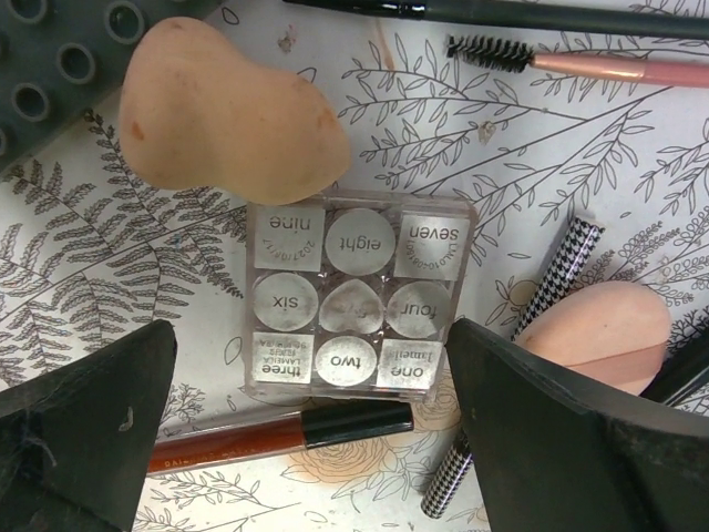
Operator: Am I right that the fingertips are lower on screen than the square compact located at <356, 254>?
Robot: yes
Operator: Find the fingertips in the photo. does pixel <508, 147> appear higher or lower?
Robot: higher
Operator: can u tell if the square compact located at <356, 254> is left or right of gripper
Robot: right
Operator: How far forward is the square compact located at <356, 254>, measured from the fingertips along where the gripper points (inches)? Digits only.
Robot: 0.4
